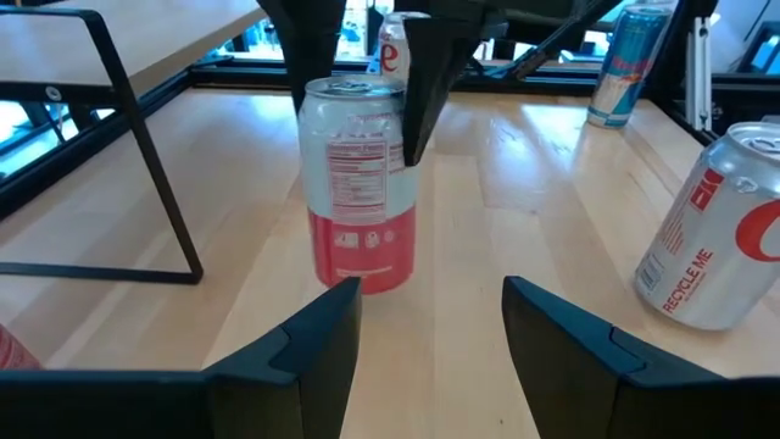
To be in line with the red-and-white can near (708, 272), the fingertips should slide 17.5cm to the right.
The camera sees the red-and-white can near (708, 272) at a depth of 23.0cm.
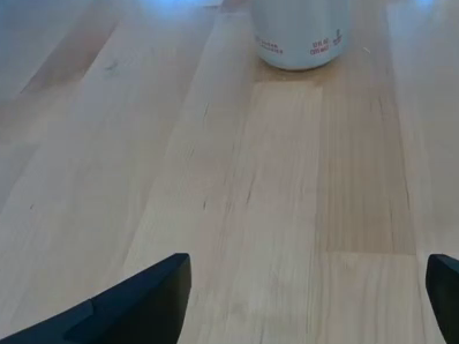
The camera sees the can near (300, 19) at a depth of 23.3cm.
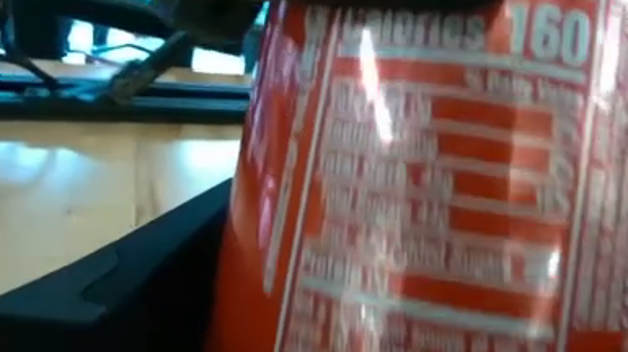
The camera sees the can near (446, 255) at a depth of 6.0cm.
